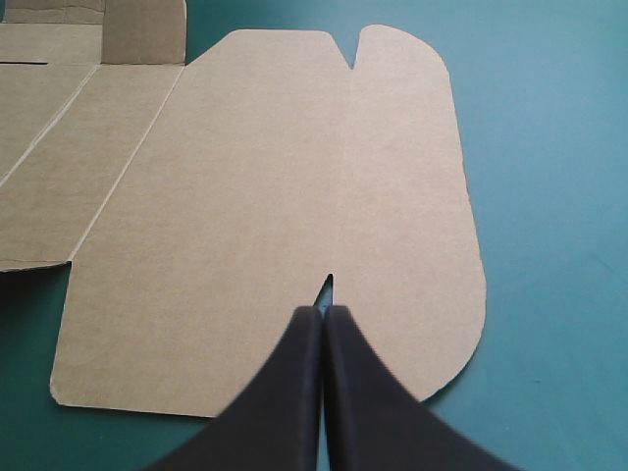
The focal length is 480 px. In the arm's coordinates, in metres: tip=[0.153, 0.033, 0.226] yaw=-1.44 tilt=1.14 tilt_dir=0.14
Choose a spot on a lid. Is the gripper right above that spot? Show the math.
Lid: at (245, 195)
Spot straight below the gripper: below the image
Gap right in the image ≈ -0.053 m
Gap up in the image ≈ 0.194 m
Image right, in the arm's axes = (cos(yaw), sin(yaw)) = (cos(-1.44), sin(-1.44)) = (0.130, -0.991)
Image up, in the arm's axes = (-sin(yaw), cos(yaw)) = (0.991, 0.130)
Move = gap right * image right + gap up * image up = -0.053 * (0.130, -0.991) + 0.194 * (0.991, 0.130) = (0.185, 0.078) m
New position = tip + move = (0.153, 0.033) + (0.185, 0.078) = (0.338, 0.111) m
Distance to move = sqrt(0.185^2 + 0.078^2) = 0.201 m
Lined up (within 0.02 m)? 0.201 >= 0.02, so no
